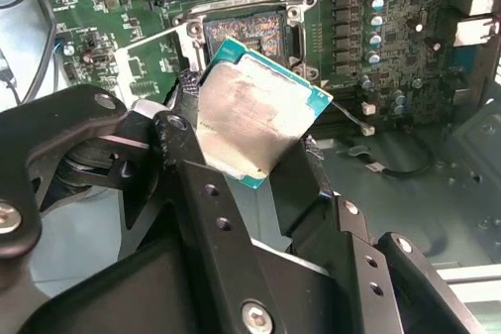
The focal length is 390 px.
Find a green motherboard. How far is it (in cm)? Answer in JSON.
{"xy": [358, 2], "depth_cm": 27.4}
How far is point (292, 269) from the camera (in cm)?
8.5
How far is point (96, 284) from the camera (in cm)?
6.3
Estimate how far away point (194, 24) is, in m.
0.277
